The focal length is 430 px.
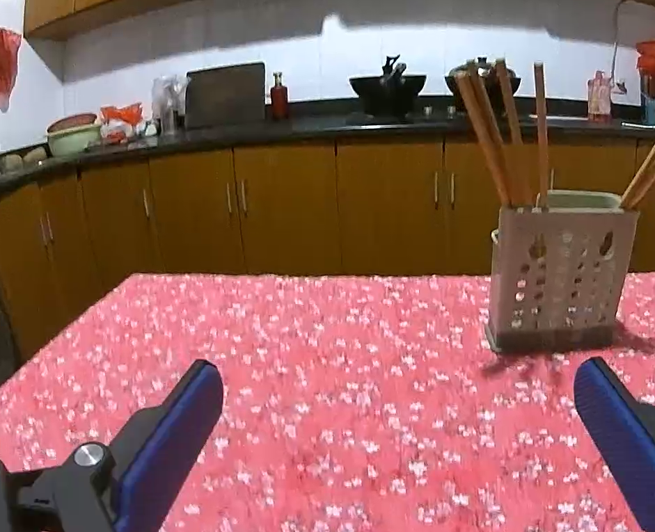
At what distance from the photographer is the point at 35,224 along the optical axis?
4.492 feet

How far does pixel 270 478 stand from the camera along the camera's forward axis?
0.878 feet

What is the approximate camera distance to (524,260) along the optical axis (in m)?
0.337

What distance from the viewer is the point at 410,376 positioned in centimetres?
36.3

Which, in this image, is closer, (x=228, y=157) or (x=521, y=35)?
(x=228, y=157)

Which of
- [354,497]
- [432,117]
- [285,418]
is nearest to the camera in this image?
[354,497]

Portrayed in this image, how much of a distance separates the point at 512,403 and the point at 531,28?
2.022 m

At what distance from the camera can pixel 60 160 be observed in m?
1.586

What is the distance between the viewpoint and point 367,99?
5.334 feet

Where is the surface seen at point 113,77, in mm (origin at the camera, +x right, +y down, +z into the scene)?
(-1239, -1011, 2016)

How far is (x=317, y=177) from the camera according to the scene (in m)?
1.506

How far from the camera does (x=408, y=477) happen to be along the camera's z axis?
257mm

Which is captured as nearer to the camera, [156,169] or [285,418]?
[285,418]

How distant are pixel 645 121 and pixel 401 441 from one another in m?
2.145

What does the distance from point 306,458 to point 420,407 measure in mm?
101

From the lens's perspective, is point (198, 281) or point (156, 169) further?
point (156, 169)

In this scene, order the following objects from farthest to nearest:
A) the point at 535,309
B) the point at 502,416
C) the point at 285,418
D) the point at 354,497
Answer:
the point at 535,309
the point at 285,418
the point at 502,416
the point at 354,497

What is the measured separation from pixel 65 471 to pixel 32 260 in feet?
5.520

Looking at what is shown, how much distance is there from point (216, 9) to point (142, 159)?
36.00 inches

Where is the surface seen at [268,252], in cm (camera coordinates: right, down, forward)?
(-22.9, -5.2, 163.9)

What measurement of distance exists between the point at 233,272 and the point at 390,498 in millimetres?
1514

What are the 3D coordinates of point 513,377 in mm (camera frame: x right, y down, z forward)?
(159, 99, 339)

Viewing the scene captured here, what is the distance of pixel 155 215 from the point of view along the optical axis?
5.371 ft
